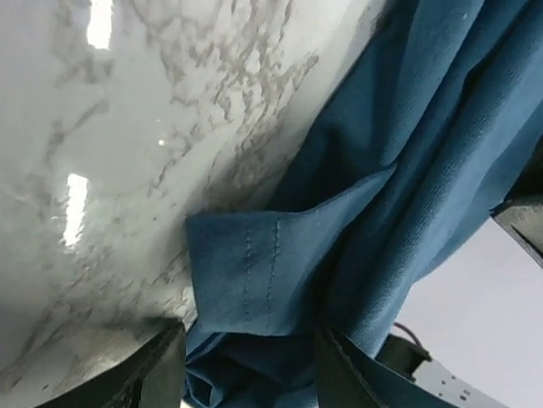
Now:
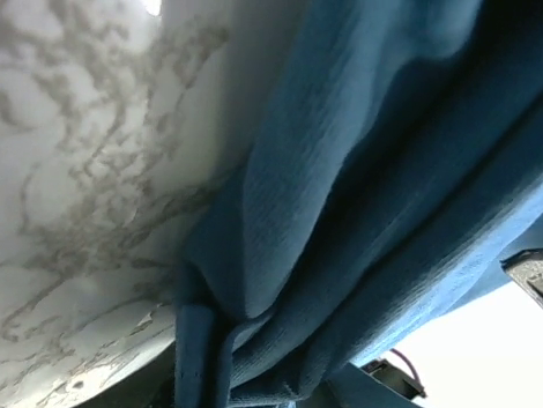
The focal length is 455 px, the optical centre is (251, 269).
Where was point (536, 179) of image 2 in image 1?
[492, 120]
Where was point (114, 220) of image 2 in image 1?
[241, 181]
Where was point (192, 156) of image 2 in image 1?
[286, 134]
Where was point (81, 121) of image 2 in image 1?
[250, 115]
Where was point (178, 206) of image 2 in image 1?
[271, 171]
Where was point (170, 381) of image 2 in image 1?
on the gripper
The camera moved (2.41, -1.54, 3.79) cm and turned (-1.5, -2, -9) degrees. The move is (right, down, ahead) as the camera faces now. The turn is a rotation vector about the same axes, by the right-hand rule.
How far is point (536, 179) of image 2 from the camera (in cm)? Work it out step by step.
Match in image 1: (492, 120)
Lens distortion: small
Without the rotation = (492, 120) rotated by (1.5, 2, 9) degrees = (537, 146)
Shift in y = 146 − 179 = -33 px
Pixels from centre = 146 − 269 = -123 px
Depth = (focal length × move down − pixels from centre × move ahead) ÷ shift = (455 × (-1.54) − (-123) × 3.79) ÷ (-33) = (-700.7 − (-466.17)) ÷ (-33) = -234.53 ÷ (-33) = 7.1 cm
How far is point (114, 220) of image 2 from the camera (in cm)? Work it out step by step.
Match in image 1: (241, 181)
Lens distortion: small
Without the rotation = (241, 181) rotated by (1.5, 2, 9) degrees = (272, 169)
Shift in x = 272 − 114 = 158 px
Pixels from centre = 272 − 251 = 21 px
Depth = (focal length × move right − pixels from centre × move ahead) ÷ shift = (455 × 2.41 − 21 × 3.79) ÷ 158 = (1096.55 − 79.59) ÷ 158 = 1016.96 ÷ 158 = 6.4 cm
